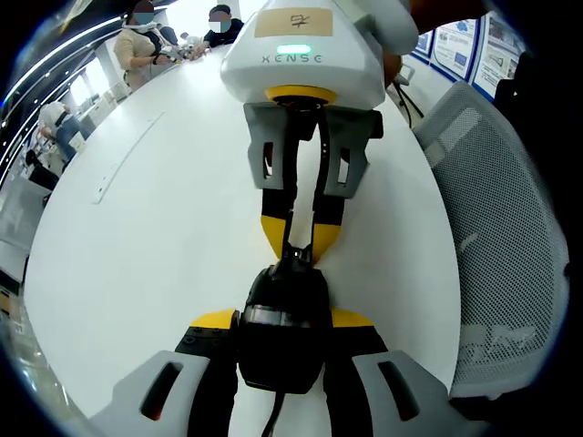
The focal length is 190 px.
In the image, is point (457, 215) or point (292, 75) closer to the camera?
point (292, 75)

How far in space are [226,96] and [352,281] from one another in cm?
43.9

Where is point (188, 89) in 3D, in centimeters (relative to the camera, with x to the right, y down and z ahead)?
(-31.0, -41.2, 40.5)

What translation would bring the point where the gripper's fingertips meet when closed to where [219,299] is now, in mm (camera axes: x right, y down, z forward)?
(-73, 10, 51)

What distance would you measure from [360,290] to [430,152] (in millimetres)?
288

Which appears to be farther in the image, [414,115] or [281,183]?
[414,115]

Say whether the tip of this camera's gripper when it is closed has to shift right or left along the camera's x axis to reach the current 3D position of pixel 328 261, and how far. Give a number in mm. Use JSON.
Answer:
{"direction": "right", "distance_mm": 31}

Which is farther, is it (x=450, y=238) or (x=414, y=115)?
(x=414, y=115)

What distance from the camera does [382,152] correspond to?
0.24 meters

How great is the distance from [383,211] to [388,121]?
206mm

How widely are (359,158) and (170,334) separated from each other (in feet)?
0.75

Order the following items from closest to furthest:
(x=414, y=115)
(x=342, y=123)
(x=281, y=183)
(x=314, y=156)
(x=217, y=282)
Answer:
(x=342, y=123), (x=281, y=183), (x=217, y=282), (x=314, y=156), (x=414, y=115)

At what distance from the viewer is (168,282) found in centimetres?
17.3

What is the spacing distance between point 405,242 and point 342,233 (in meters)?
0.07

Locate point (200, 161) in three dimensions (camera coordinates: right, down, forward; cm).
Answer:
(-13.3, -9.7, 24.9)

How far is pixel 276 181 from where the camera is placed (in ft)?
0.42

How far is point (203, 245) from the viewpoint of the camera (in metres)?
0.19

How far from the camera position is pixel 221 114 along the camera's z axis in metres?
0.30

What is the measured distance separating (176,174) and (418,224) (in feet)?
1.09

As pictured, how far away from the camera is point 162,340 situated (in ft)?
0.47

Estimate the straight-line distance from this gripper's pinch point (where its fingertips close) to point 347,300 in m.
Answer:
0.07

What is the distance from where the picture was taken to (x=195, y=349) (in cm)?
6.6

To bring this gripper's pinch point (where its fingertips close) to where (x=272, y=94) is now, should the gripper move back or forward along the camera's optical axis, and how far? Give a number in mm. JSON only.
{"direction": "back", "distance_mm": 57}

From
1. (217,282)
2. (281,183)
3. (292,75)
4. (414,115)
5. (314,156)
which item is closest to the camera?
(292,75)

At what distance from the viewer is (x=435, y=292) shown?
0.16 metres

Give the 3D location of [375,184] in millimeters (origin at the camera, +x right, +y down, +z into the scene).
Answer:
(103, -53, 218)

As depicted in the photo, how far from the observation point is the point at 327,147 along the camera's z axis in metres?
0.11
